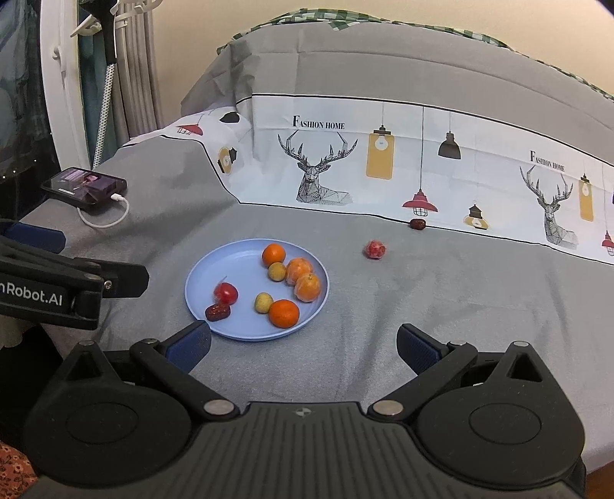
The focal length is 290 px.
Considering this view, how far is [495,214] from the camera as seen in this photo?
0.55 metres

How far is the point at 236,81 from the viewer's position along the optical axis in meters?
0.67

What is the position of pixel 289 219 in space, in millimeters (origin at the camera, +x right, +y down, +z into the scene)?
(-30, -75, 563)

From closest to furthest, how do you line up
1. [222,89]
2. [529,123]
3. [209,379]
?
[209,379] < [529,123] < [222,89]

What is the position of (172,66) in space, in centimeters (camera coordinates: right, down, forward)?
(-50.2, -72.3, 82.4)

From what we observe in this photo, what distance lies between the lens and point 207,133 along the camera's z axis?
56.7 centimetres

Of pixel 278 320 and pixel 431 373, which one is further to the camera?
pixel 278 320

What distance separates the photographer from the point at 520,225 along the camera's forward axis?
53.3cm

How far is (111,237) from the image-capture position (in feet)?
1.04

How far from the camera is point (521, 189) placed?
1.764 feet

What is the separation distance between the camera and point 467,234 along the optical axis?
0.52 m

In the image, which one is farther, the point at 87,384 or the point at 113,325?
the point at 113,325

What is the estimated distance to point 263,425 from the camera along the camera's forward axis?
51 mm

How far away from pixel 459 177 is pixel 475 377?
2.058 feet

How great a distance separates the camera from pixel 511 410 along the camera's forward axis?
4.6cm

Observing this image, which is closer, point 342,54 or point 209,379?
point 209,379

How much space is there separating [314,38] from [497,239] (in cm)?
64.5

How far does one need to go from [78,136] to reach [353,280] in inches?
43.38

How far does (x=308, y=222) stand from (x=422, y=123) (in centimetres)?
36.4

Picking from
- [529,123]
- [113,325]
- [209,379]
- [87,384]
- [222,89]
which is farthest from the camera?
[222,89]

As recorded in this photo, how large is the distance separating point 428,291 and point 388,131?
0.40 m

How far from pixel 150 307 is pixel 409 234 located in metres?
0.46

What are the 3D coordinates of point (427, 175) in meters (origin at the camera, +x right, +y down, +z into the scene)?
(0.279, -0.186, 0.595)
